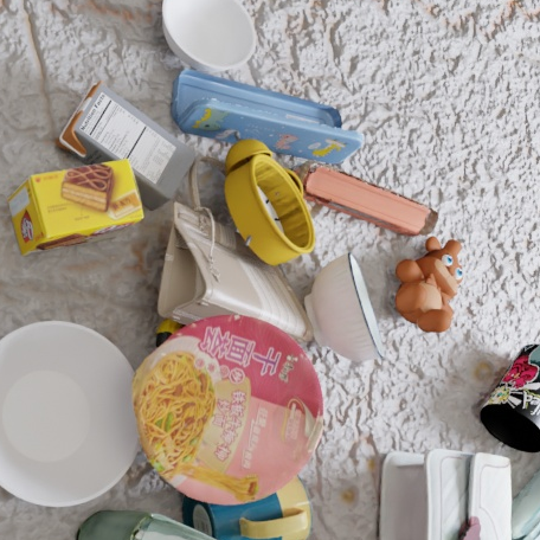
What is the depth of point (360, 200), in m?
1.21
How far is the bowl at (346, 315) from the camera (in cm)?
116.4
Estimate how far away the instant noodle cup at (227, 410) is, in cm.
104.7
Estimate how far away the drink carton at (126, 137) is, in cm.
110.2
